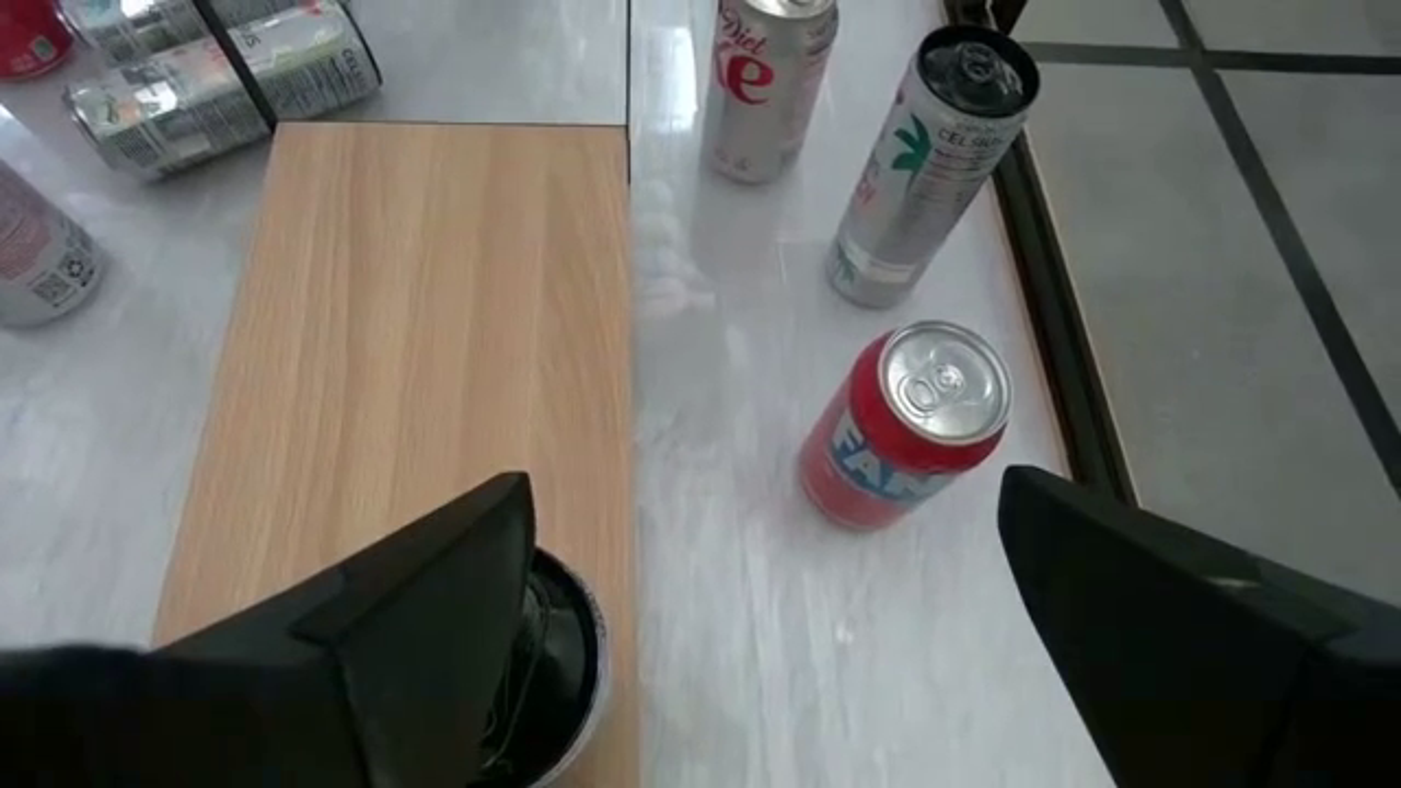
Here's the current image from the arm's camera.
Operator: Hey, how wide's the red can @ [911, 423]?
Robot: 2.4 inches
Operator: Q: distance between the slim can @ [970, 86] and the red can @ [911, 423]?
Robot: 5.9 inches
